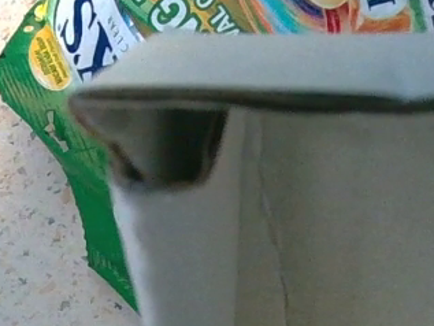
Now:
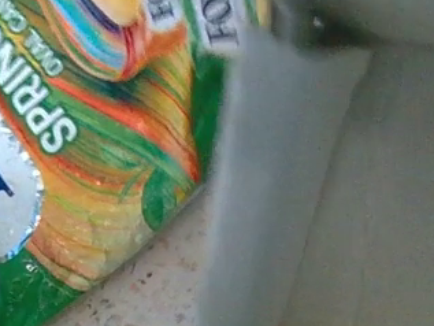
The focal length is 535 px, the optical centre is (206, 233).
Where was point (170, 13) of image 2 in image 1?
[391, 0]
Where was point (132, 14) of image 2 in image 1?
out of view
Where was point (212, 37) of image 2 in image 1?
out of view
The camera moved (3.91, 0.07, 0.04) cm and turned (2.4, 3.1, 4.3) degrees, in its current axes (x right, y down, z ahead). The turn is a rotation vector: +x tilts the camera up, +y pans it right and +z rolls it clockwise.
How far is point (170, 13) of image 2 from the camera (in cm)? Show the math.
Match in image 1: (391, 0)
Lens distortion: small
With the camera's turn undone = (391, 0) rotated by (-2.4, -3.1, -4.3) degrees = (340, 18)
Shift in x = 340 - 170 = 170 px
Pixels from centre = 340 - 206 = 134 px
Depth = (focal length * move right - pixels from centre * move ahead) / shift = (535 * 3.91 - 134 * 0.04) / 170 = (2091.85 - 5.36) / 170 = 2086.49 / 170 = 12.3 cm
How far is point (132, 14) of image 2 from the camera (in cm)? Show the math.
Match in image 1: out of view, so can't triangulate
Depth by eye ≈ 12.9 cm
